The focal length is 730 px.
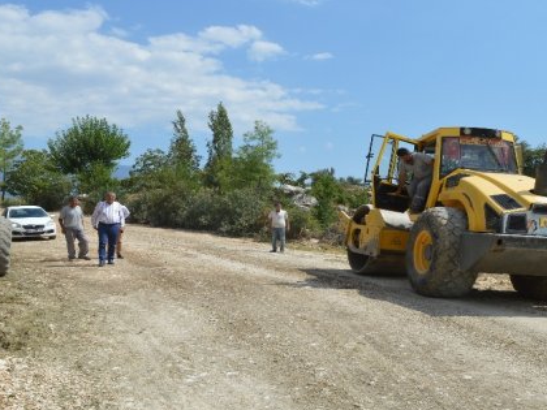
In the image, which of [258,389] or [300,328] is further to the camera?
[300,328]

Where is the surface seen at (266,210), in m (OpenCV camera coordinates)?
(-0.27, 0.20, 27.65)

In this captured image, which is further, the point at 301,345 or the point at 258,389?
the point at 301,345

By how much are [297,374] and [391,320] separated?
251cm

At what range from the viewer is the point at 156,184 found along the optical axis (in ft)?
121

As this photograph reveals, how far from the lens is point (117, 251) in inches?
632

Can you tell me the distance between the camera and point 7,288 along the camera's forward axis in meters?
11.7

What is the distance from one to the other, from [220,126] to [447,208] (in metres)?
46.2

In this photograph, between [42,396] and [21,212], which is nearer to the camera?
[42,396]

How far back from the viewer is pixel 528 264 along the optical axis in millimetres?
10336

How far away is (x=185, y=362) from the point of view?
23.8 feet

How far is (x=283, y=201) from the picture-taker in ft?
99.7

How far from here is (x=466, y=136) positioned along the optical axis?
12.1 m

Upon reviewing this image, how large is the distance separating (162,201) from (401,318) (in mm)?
26096

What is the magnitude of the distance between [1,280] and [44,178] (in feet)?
133

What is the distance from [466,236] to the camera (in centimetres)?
1045

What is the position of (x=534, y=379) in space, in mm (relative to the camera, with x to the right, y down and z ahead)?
(2389, 1598, 6768)

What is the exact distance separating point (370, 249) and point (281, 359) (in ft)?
20.8

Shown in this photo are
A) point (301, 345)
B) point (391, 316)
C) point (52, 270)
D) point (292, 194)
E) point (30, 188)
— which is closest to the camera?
point (301, 345)

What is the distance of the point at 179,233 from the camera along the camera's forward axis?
28.4 m

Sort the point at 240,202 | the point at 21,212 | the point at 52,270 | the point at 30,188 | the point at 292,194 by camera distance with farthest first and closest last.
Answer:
1. the point at 30,188
2. the point at 292,194
3. the point at 240,202
4. the point at 21,212
5. the point at 52,270

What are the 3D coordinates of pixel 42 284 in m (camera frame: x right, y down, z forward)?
(-3.87, 1.33, 12.09)

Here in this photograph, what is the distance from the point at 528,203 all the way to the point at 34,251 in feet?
40.1
